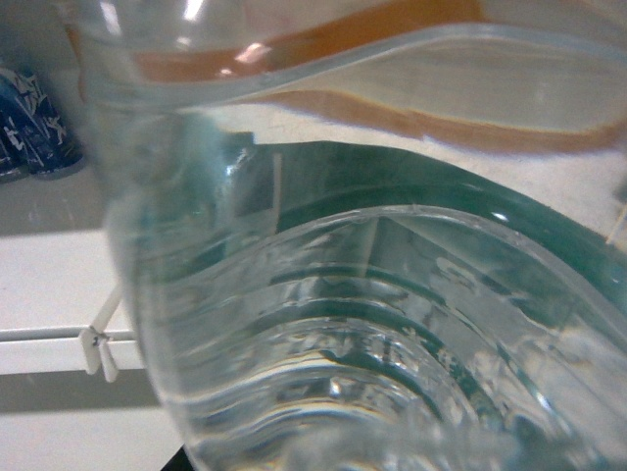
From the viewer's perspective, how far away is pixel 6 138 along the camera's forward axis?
1.601 ft

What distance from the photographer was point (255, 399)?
7.3 cm

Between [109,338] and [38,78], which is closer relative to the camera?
[109,338]

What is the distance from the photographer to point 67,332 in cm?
29.1

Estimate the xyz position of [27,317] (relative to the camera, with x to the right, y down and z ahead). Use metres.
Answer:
(-0.228, 0.057, 0.303)

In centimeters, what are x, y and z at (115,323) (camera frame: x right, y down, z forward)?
(-15.8, 6.1, 29.9)

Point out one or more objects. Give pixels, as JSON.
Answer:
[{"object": "clear ribbed water bottle", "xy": [372, 294]}]

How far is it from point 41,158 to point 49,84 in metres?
0.093

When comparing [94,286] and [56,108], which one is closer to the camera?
[94,286]

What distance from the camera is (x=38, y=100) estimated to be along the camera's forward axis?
1.521 feet

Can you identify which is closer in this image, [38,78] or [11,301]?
[11,301]

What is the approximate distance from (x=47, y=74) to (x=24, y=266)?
0.273m

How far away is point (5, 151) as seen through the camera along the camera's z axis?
19.57 inches

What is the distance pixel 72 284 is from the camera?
0.332 m

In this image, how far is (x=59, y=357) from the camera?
292 millimetres

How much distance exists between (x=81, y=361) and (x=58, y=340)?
0.024 meters

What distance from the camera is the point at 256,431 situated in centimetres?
6.6

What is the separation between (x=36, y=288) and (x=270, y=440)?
348 millimetres
